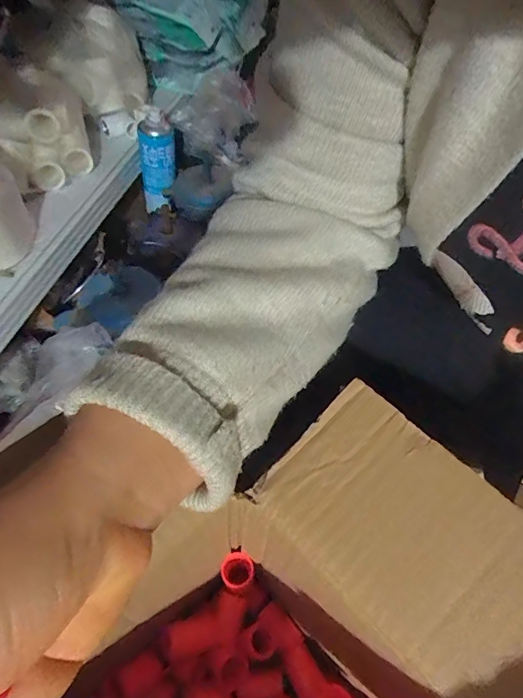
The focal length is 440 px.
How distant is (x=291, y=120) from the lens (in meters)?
0.234

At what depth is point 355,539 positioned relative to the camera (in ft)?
0.710

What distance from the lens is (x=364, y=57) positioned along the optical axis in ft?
0.653

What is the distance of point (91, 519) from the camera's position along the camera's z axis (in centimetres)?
14.6

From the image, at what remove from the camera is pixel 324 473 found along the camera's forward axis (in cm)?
23.3

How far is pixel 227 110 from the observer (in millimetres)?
886

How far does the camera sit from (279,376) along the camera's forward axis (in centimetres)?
21.3

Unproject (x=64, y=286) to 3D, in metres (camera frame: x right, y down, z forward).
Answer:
(-0.331, -0.105, 0.737)

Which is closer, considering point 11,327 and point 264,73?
point 264,73

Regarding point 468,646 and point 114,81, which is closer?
point 468,646

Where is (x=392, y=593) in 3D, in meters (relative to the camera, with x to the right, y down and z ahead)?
(0.061, 0.114, 0.205)

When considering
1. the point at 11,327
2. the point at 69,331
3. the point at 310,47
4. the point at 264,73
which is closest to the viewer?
the point at 310,47

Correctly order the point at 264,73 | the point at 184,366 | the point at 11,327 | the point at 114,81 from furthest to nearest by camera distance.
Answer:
the point at 114,81
the point at 11,327
the point at 264,73
the point at 184,366

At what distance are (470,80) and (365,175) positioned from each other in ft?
0.240

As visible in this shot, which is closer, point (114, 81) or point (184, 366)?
point (184, 366)

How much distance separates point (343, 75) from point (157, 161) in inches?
28.72

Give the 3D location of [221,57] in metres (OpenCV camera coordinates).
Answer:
(-0.099, -0.712, 1.070)

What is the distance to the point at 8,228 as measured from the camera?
0.605 meters

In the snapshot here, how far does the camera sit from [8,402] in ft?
2.243

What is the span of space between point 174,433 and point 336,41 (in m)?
0.187

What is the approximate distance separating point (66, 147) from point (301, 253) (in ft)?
2.302

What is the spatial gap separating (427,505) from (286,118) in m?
0.213

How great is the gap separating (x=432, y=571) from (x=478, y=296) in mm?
137
